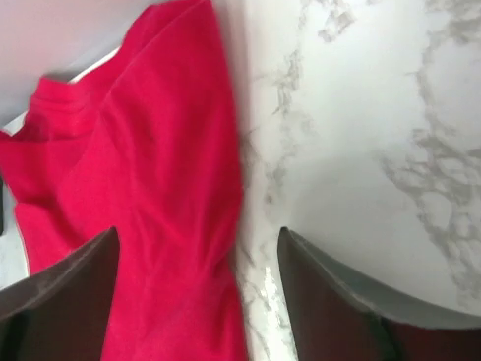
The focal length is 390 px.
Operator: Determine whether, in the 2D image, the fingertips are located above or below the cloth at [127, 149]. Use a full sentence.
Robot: The fingertips appear below the cloth at [127, 149] in the 2D image.
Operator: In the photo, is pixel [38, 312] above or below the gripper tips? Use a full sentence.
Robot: Pixel [38, 312] appears below the gripper tips in the photo.
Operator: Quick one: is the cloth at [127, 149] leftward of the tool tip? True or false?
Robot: true
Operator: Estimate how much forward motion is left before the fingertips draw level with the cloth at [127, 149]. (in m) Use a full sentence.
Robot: The fingertips would draw level with the cloth at [127, 149] after a forward move of 0.058 metres.
